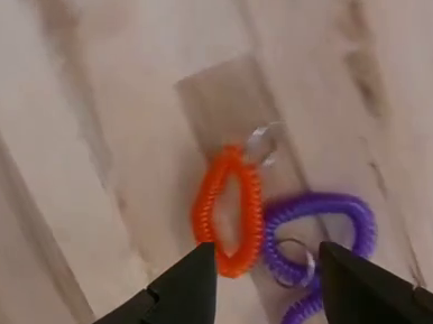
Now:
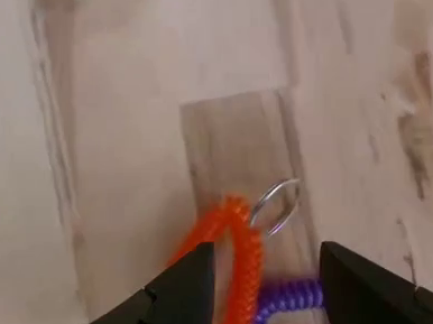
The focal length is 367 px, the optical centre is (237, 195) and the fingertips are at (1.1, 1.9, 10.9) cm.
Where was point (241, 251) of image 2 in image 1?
[243, 184]
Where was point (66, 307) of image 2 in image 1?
[124, 255]
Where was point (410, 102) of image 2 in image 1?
[350, 41]
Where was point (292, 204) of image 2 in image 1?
[276, 140]
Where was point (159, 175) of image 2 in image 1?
[170, 143]
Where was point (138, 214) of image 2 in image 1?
[161, 175]
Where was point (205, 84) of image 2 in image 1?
[191, 62]
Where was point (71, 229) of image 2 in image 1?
[114, 196]
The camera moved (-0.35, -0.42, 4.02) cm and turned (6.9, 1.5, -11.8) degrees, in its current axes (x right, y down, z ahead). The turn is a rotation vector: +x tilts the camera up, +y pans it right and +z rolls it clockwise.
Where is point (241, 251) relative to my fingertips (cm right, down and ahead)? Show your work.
In image 1: (243, 184)
Lens distortion: small
Without the rotation = (243, 184) rotated by (-6.9, -1.5, 11.8) degrees = (231, 228)
Parallax in y = 228 − 251 = -23 px
Pixels from centre = 228 − 195 = 33 px
Depth = (focal length × move down − pixels from centre × move ahead) / parallax = (367 × (-0.42) − 33 × 4.02) / (-23) = (-154.14 − 132.66) / (-23) = -286.8 / (-23) = 12.5 cm
Right of the camera = (x − centre x) × depth / focal length = (241 − 237) × 12.5 / 367 = 0.1 cm
Down from the camera = (y − centre y) × depth / focal length = (251 − 195) × 12.5 / 367 = 1.9 cm
From the fingertips = (right, down, depth) − fingertips = (0.1, 1.9, 12.5) − (1.1, 1.9, 10.9) = (-1.0, 0.0, 1.6) cm
Between the fingers? maybe
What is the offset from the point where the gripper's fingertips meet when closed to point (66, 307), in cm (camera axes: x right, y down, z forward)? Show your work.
In image 1: (124, 255)
Lens distortion: small
Without the rotation = (124, 255) rotated by (-6.9, -1.5, 11.8) degrees = (96, 275)
Parallax in y = 275 − 307 = -32 px
Pixels from centre = 275 − 195 = 80 px
Depth = (focal length × move down − pixels from centre × move ahead) / parallax = (367 × (-0.42) − 80 × 4.02) / (-32) = (-154.14 − 321.6) / (-32) = -475.74 / (-32) = 14.9 cm
Right of the camera = (x − centre x) × depth / focal length = (66 − 237) × 14.9 / 367 = -6.9 cm
Down from the camera = (y − centre y) × depth / focal length = (307 − 195) × 14.9 / 367 = 4.5 cm
From the fingertips = (right, down, depth) − fingertips = (-6.9, 4.5, 14.9) − (1.1, 1.9, 10.9) = (-8.0, 2.6, 4.0) cm
Between the fingers? no
